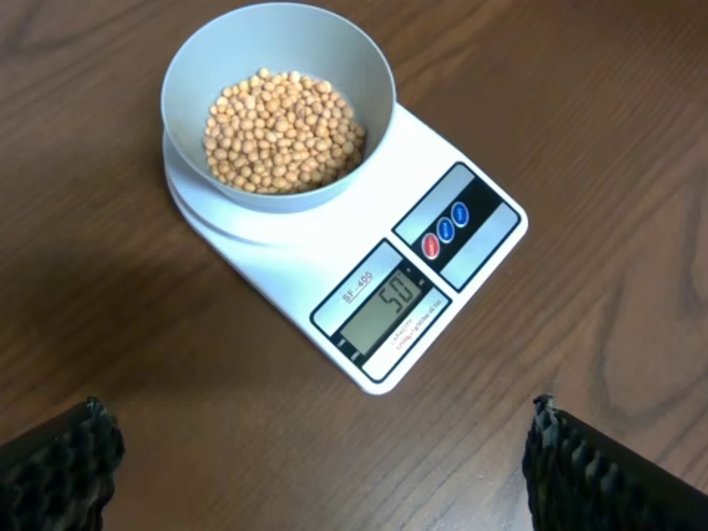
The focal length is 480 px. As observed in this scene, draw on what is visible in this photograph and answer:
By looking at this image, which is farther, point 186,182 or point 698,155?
point 698,155

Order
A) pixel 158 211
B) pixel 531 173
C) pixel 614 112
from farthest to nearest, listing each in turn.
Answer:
pixel 614 112 → pixel 531 173 → pixel 158 211

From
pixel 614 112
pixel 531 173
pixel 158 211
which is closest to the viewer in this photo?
pixel 158 211

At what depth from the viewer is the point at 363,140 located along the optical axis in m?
0.28

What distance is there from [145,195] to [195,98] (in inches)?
3.24

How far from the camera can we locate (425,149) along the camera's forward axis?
0.31 meters

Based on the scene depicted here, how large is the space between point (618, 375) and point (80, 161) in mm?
372

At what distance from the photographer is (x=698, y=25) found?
394 mm

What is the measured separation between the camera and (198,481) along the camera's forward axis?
0.26m

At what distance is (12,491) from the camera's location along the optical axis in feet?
0.21

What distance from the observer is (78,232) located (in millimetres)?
297

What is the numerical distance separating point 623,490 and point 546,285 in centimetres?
25.5

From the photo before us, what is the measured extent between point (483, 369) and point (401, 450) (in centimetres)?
6.8

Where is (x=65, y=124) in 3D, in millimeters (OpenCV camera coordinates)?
(-201, -98, 321)

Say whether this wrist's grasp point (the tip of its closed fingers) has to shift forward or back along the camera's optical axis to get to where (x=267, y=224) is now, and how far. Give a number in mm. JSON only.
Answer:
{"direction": "forward", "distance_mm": 172}

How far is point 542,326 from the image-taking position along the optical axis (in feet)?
0.99

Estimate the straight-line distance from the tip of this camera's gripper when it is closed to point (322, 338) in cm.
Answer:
17.5

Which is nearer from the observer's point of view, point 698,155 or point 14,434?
point 14,434

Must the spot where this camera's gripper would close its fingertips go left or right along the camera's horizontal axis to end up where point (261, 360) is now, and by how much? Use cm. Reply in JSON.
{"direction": "left", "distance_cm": 4.9}

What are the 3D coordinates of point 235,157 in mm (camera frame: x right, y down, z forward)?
(-67, -61, 267)

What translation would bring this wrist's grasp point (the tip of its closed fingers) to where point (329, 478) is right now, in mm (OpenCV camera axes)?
(-7, 84, 169)

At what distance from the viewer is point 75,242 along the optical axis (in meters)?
0.29

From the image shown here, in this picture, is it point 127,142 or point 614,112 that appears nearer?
point 127,142

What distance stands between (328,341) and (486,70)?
24.0 cm

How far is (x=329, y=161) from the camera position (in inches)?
10.69

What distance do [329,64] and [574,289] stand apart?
208 millimetres

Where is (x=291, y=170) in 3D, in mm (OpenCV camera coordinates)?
(-36, -53, 268)
